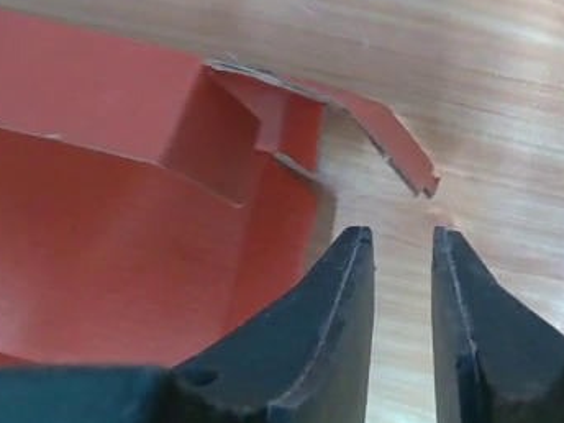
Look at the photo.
What's the camera's distance to the spot at column 161, row 291? I need it in inches. Use a full sentence. In camera coordinates, the spot at column 161, row 291 has a depth of 9 inches.
Which is nearest the camera out of the spot at column 525, row 81 and the spot at column 79, row 158? Use a full sentence. Of the spot at column 525, row 81 and the spot at column 79, row 158, nearest the camera position is the spot at column 525, row 81.
In terms of distance to the camera, which is greater: the spot at column 515, row 350 or the spot at column 443, row 286? Use a full sentence. Depth comparison of the spot at column 515, row 350 and the spot at column 443, row 286: the farther is the spot at column 443, row 286.
